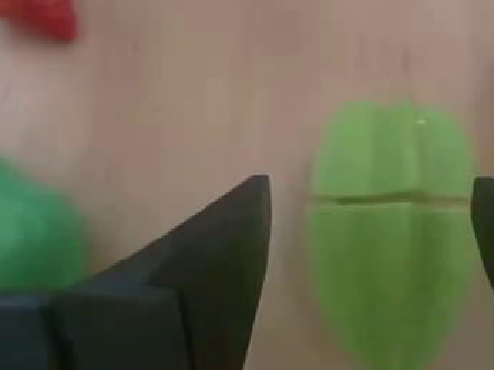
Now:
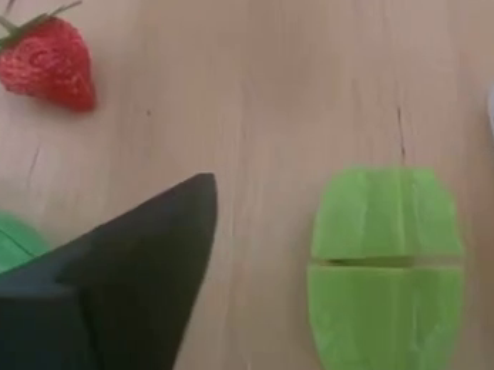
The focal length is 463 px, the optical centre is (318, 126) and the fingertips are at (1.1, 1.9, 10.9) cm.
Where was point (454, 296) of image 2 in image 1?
[462, 238]
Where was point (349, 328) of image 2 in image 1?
[353, 271]
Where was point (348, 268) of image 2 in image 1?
[354, 207]
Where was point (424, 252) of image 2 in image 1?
[433, 193]
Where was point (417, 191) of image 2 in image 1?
[428, 130]
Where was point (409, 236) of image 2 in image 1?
[419, 177]
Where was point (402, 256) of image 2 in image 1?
[411, 196]
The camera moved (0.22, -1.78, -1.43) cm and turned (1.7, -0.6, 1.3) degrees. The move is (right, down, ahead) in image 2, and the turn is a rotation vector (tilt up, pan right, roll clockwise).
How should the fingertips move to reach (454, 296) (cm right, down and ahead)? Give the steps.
Match in image 1: (462, 238)
Lens distortion: small
Without the rotation = (462, 238) rotated by (-1.7, 0.6, -1.3) degrees = (471, 250)
Parallax in y = 250 - 296 = -46 px
Pixels from centre = 250 - 126 = 124 px
Depth = (focal length · move down - pixels from centre · move ahead) / parallax = (463 · (-1.78) - 124 · (-1.43)) / (-46) = (-824.14 - (-177.32)) / (-46) = -646.82 / (-46) = 14.1 cm
Right of the camera = (x - centre x) · depth / focal length = (454 - 318) · 14.1 / 463 = 4.1 cm
Down from the camera = (y - centre y) · depth / focal length = (296 - 126) · 14.1 / 463 = 5.2 cm
Offset = (right, down, depth) - fingertips = (4.1, 5.2, 14.1) - (1.1, 1.9, 10.9) = (3.0, 3.3, 3.2) cm
Between the fingers? no
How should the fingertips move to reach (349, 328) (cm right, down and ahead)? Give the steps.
Match in image 1: (353, 271)
Lens distortion: small
Without the rotation = (353, 271) rotated by (-1.7, 0.6, -1.3) degrees = (362, 285)
Parallax in y = 285 - 328 = -43 px
Pixels from centre = 285 - 126 = 159 px
Depth = (focal length · move down - pixels from centre · move ahead) / parallax = (463 · (-1.78) - 159 · (-1.43)) / (-43) = (-824.14 - (-227.37)) / (-43) = -596.77 / (-43) = 13.9 cm
Right of the camera = (x - centre x) · depth / focal length = (349 - 318) · 13.9 / 463 = 0.9 cm
Down from the camera = (y - centre y) · depth / focal length = (328 - 126) · 13.9 / 463 = 6.1 cm
Offset = (right, down, depth) - fingertips = (0.9, 6.1, 13.9) - (1.1, 1.9, 10.9) = (-0.2, 4.2, 3.0) cm
Between the fingers? no
